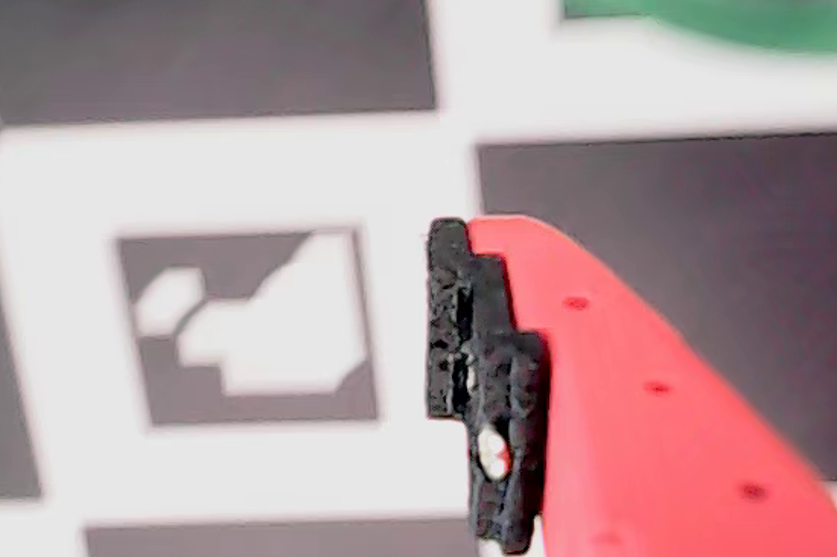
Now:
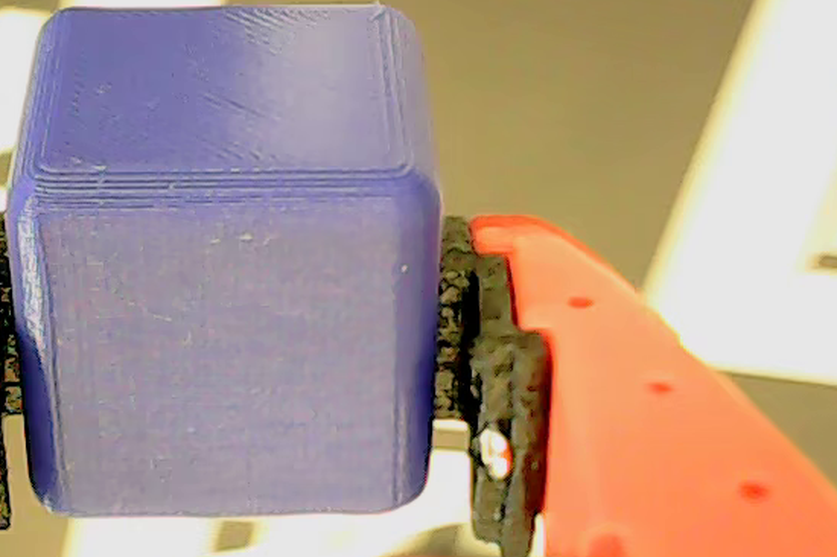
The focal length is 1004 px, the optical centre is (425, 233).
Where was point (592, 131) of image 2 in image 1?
out of view
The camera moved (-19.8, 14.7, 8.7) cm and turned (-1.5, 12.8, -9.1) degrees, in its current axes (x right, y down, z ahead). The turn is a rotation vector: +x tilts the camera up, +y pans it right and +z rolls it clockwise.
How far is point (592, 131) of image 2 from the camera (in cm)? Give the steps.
In image 1: out of view, so can't triangulate
Depth: about 20.7 cm
